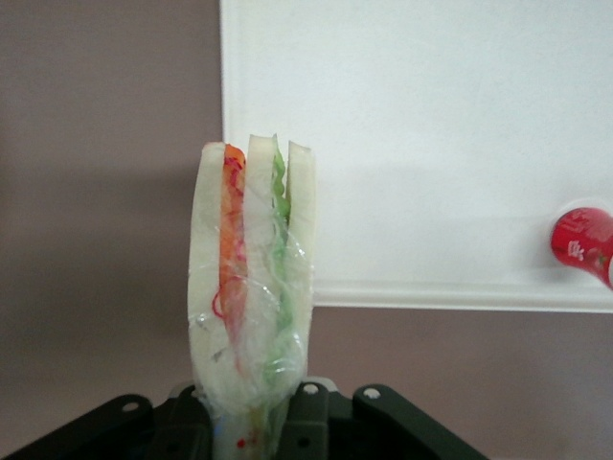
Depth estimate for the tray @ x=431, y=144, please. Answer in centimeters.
28.8 cm
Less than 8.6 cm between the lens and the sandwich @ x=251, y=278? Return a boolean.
false
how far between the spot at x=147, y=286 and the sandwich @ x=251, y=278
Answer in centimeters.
23.5 cm
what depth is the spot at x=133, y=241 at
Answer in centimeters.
30.9 cm
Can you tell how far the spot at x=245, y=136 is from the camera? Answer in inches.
11.2 in
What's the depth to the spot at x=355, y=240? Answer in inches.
12.1 in
